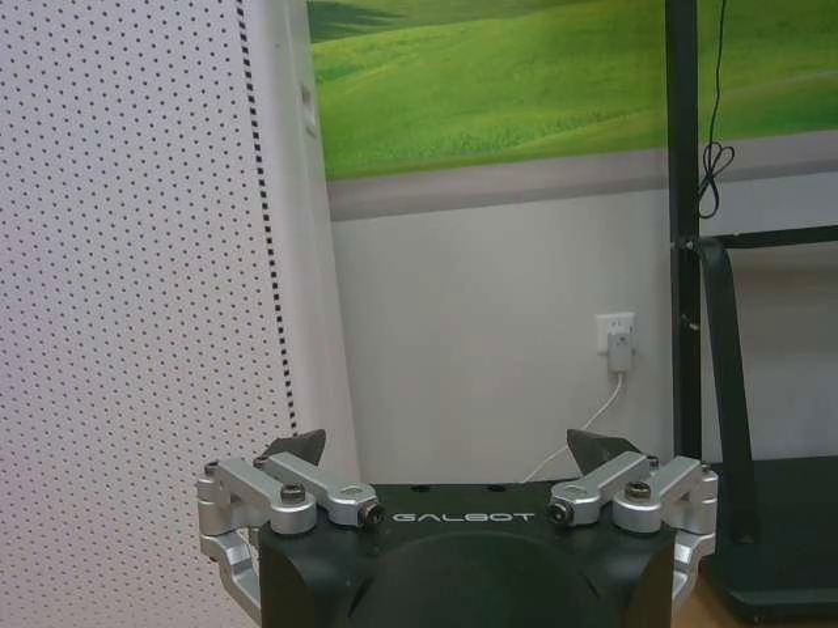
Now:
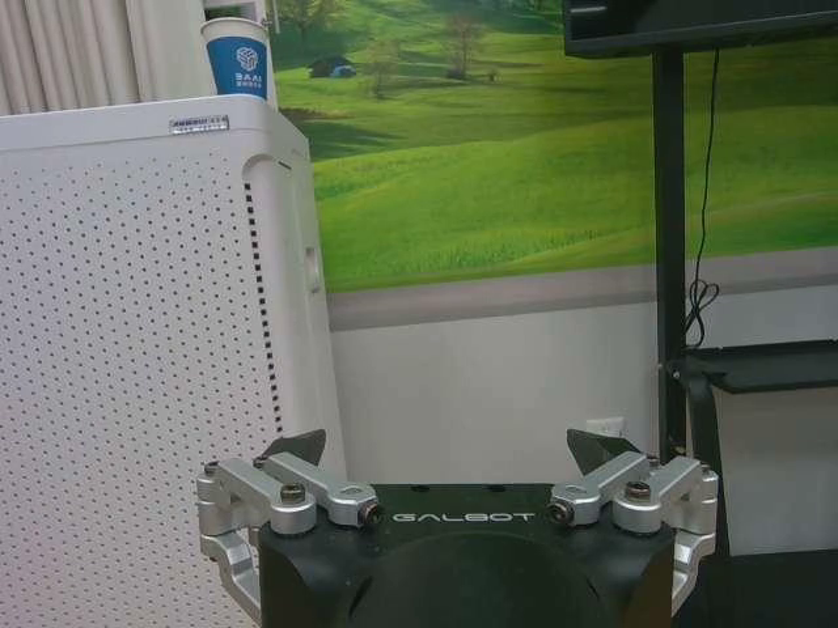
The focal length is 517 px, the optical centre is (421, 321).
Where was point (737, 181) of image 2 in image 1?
[753, 57]
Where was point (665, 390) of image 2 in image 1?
[678, 270]
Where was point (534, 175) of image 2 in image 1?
[540, 55]
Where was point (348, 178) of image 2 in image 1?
[349, 60]
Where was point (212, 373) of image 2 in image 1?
[199, 176]
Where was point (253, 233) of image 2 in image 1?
[242, 23]
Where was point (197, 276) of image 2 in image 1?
[183, 69]
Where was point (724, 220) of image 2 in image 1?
[739, 100]
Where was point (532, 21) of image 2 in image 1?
out of view
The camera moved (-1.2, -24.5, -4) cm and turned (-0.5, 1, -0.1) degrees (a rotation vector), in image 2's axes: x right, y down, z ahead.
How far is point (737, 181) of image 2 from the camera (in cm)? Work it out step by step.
In image 1: (753, 57)
Lens distortion: small
Corrected for the turn = (753, 57) rotated by (0.5, -1, 0.1) degrees = (742, 55)
Shift in y = 55 - 181 = -126 px
Pixels from centre = 55 - 321 = -266 px
Depth = (focal length * move down - pixels from centre * move ahead) / shift = (517 * (-24.5) - (-266) * (-4)) / (-126) = (-12666.5 - 1064) / (-126) = -13730.5 / (-126) = 109.0 cm
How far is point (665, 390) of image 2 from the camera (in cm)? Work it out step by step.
In image 1: (678, 270)
Lens distortion: small
Corrected for the turn = (678, 270) rotated by (0.5, -1, 0.1) degrees = (667, 266)
Shift in y = 266 - 390 = -124 px
Pixels from centre = 266 - 321 = -55 px
Depth = (focal length * move down - pixels from centre * move ahead) / shift = (517 * (-24.5) - (-55) * (-4)) / (-124) = (-12666.5 - 220) / (-124) = -12886.5 / (-124) = 103.9 cm
